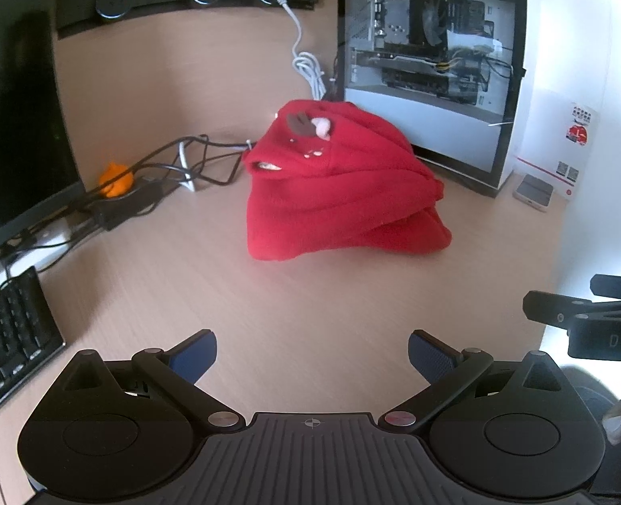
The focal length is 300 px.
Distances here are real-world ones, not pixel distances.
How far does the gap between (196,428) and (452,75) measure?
509 millimetres

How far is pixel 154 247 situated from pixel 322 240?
18.8cm

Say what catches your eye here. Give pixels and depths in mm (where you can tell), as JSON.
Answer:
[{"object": "red fleece garment", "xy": [343, 187], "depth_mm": 273}, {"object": "monitor", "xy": [26, 115]}, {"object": "wooden desk", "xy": [303, 307], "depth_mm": 248}, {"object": "keyboard", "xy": [18, 331]}]

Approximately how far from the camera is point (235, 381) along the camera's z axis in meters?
0.19

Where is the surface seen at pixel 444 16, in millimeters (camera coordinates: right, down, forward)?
(203, -362, 325)

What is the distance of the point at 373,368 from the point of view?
0.20 metres

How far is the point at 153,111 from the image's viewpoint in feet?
1.24

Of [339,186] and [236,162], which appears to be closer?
[339,186]

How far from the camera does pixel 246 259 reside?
0.29m

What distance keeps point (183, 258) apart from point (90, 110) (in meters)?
0.27

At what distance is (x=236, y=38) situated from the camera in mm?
405

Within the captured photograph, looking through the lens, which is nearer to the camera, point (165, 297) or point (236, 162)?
point (165, 297)

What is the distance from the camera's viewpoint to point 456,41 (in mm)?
338

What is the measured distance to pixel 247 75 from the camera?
0.46 meters

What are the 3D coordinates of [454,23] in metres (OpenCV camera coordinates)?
(0.215, -0.346, 0.322)

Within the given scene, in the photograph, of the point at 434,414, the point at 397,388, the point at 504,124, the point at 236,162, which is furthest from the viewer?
the point at 236,162

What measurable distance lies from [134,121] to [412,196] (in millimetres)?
393

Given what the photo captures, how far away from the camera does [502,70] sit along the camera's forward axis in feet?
1.02
